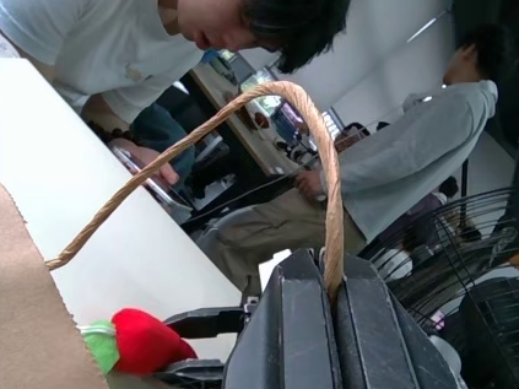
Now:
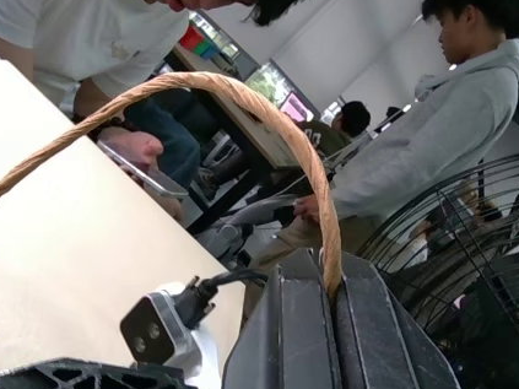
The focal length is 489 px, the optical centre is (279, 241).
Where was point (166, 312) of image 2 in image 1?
moved
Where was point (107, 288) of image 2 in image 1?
[118, 290]
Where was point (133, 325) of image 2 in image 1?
moved
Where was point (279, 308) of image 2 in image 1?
on the gripper
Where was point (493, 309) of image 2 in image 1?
[477, 331]
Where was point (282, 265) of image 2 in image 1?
on the gripper
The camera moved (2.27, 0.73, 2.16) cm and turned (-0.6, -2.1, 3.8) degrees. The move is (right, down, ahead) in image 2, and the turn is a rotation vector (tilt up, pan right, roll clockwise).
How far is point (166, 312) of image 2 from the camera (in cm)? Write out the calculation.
In image 1: it moved, so can't triangulate
Estimated depth ~ 25.3 cm
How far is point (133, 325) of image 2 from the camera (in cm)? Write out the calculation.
In image 1: it moved, so can't triangulate
Estimated depth ~ 26.3 cm
